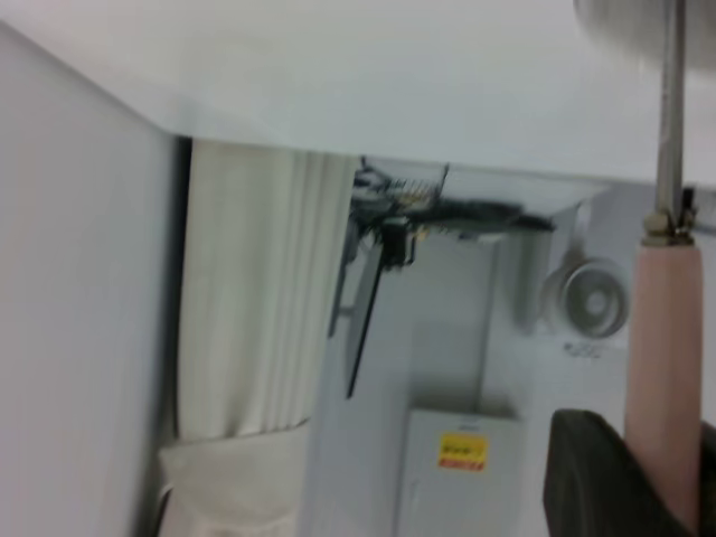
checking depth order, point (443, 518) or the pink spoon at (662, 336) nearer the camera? the pink spoon at (662, 336)
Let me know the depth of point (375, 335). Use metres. 3.15 metres
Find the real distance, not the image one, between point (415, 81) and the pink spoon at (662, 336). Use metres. 0.35 metres
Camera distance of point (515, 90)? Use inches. 17 inches
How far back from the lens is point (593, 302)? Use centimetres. 260 centimetres
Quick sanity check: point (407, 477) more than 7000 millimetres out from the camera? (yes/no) no
